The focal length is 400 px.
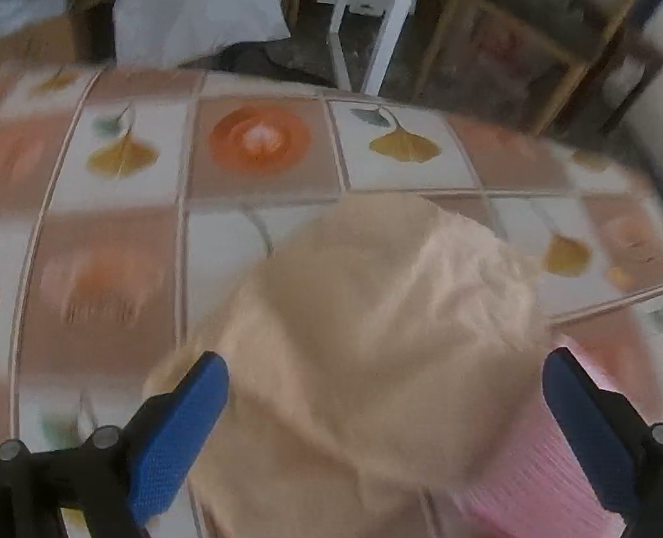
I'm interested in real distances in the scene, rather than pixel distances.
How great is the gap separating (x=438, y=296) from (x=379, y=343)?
0.043 metres

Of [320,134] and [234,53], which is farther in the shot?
[234,53]

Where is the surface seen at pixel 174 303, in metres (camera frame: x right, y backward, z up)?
(-0.085, -0.202, -0.019)

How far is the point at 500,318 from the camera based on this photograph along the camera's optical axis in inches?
8.29

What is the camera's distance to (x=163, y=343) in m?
0.190

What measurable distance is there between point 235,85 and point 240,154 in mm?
84

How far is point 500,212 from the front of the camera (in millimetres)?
268

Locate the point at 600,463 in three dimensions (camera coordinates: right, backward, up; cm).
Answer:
(5.6, -6.4, -4.4)

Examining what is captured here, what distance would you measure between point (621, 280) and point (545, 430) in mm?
170

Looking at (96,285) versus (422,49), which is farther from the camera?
(422,49)

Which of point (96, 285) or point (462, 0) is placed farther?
point (462, 0)

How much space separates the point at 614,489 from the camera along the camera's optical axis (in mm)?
57

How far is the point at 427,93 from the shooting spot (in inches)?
43.97

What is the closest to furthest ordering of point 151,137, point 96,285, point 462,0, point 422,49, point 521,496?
point 521,496 → point 96,285 → point 151,137 → point 462,0 → point 422,49

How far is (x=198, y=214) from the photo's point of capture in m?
0.232

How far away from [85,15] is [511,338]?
1.126 m

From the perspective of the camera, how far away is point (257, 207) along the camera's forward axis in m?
0.240

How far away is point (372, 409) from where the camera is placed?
17.6 centimetres

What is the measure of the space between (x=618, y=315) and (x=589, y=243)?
0.065 meters

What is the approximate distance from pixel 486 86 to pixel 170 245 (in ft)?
4.355

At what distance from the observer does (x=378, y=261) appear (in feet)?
0.672

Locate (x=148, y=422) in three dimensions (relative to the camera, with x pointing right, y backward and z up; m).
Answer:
(-0.042, -0.078, -0.034)

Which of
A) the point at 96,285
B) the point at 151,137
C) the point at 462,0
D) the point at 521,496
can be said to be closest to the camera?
the point at 521,496
